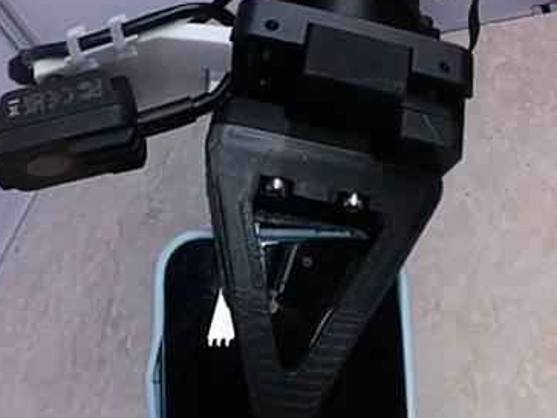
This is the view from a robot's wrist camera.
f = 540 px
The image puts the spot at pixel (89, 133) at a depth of 15.2 centimetres.
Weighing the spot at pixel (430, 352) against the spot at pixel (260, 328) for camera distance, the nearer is the spot at pixel (260, 328).
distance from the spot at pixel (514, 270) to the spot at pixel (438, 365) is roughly 7.4 centimetres
